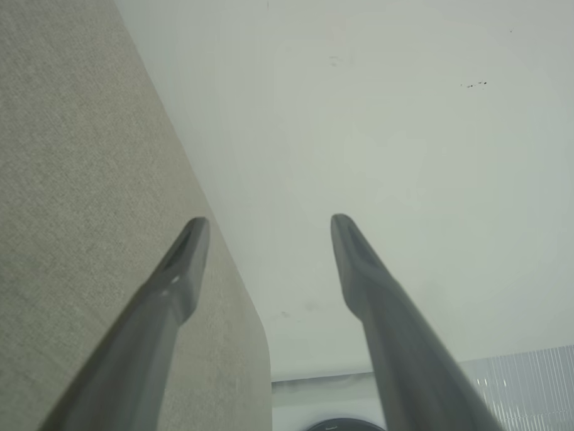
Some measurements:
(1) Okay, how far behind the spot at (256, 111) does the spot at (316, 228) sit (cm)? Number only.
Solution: 20.5
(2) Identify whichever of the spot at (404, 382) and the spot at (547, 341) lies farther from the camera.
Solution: spot at (547, 341)
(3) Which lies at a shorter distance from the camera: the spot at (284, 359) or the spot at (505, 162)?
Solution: spot at (505, 162)
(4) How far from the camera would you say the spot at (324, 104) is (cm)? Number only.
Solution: 56.8
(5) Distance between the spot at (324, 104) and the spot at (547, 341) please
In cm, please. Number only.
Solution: 122.4
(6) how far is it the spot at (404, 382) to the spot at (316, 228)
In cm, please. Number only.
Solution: 71.3
